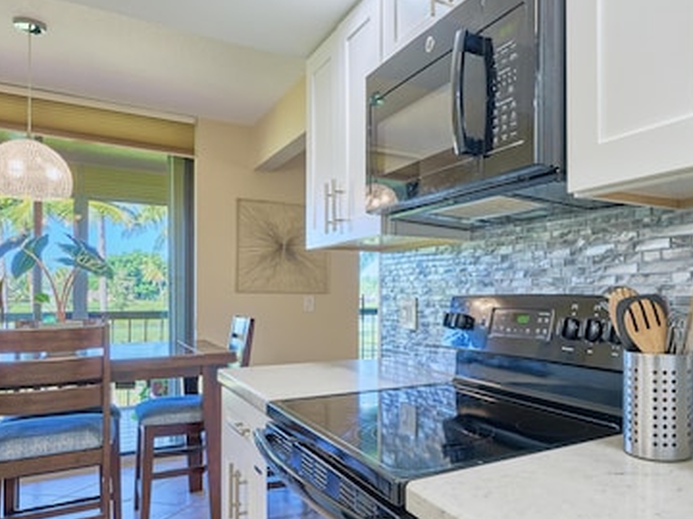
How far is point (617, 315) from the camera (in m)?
0.973
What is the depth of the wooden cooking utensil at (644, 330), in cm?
93.3
